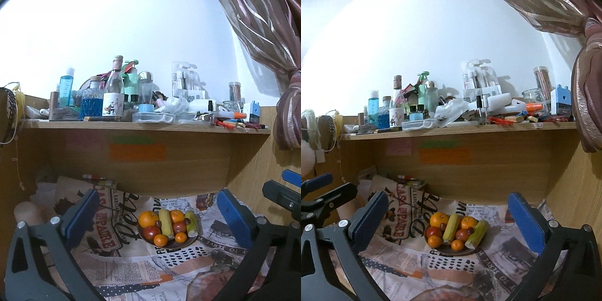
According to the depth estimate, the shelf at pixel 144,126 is 0.289 m from the camera.
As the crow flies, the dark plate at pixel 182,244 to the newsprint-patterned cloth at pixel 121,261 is 0.176 m.
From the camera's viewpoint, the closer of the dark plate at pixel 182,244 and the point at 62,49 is the dark plate at pixel 182,244.
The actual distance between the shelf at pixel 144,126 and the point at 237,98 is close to 0.416 m.
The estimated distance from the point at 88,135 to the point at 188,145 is 0.379 m.
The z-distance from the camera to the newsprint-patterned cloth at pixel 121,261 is 0.274 m.
